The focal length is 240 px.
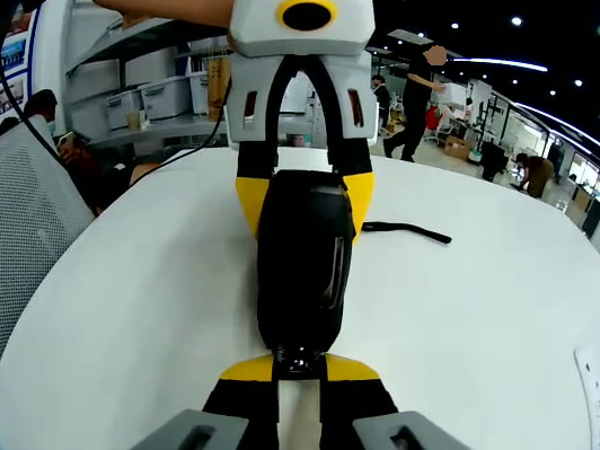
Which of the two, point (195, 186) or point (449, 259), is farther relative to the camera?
point (195, 186)

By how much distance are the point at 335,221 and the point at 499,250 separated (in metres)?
0.262

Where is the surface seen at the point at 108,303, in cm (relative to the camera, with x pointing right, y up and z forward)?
(-15.1, -5.8, 13.6)

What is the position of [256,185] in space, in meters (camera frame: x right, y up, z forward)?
(-0.025, 0.023, 0.137)

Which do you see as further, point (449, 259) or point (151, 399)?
point (449, 259)

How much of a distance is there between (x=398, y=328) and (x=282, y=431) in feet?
0.325

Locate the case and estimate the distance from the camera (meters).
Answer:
(301, 253), 0.101 meters

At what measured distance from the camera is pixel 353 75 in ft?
0.415

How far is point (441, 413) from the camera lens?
87 mm

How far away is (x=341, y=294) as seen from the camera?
100mm

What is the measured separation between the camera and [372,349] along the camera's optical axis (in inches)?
5.05

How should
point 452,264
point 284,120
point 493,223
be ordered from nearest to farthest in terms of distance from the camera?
point 452,264 < point 493,223 < point 284,120

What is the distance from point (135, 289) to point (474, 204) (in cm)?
45.8

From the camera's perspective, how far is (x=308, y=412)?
0.313ft

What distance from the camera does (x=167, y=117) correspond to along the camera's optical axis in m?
1.084

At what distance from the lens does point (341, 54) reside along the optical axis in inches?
4.66

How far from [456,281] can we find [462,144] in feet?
15.651

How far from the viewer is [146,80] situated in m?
1.550
